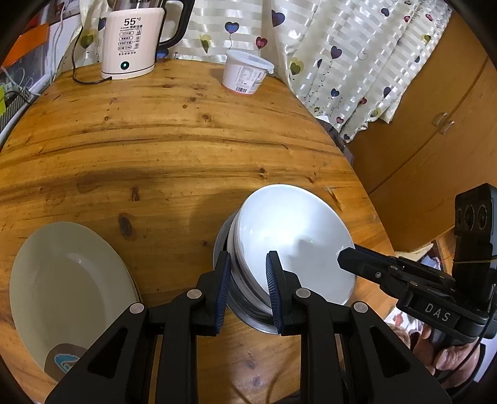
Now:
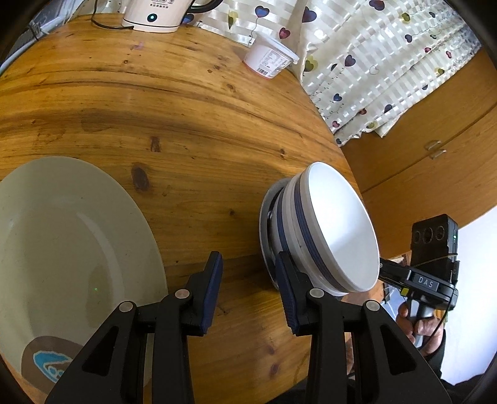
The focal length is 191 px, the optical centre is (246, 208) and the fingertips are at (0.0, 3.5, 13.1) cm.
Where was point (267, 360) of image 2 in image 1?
[248, 373]
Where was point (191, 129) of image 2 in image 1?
[164, 173]
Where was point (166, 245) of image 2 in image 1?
[148, 277]
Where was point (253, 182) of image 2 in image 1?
[225, 210]
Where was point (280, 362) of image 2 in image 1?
[263, 375]
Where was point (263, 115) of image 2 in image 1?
[240, 137]
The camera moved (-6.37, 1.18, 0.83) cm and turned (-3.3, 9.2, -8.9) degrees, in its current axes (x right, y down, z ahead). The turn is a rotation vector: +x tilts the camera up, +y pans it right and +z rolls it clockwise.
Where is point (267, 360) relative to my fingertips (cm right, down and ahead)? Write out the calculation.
Match in image 1: (248, 373)
Lens distortion: too large to triangulate
Depth: about 12.9 cm
Right of the camera: about 1.8 cm
Down from the camera: about 13.5 cm
Offset = (right, down, depth) - fingertips = (1.8, 13.5, 12.9) - (0.0, 3.5, 13.1) = (1.8, 10.0, -0.2) cm
Between the fingers? no
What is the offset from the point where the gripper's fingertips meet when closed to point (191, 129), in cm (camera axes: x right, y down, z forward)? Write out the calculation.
Match in image 1: (164, 173)
Lens distortion: small
Without the rotation = (164, 173) rotated by (3.3, -9.2, 8.9) degrees = (131, 142)
Shift in x = 131 - 191 = -60 px
Pixels from centre = 131 - 246 = -115 px
Depth = (focal length * move right - pixels from centre * move ahead) / shift = (191 * (-6.37) - (-115) * 0.83) / (-60) = (-1216.67 - (-95.45)) / (-60) = -1121.22 / (-60) = 18.7 cm
Right of the camera: about -6.0 cm
Down from the camera: about -8.5 cm
Offset = (right, down, depth) - fingertips = (-6.0, -8.5, 18.7) - (0.0, 3.5, 13.1) = (-6.0, -12.0, 5.6) cm
Between the fingers? no
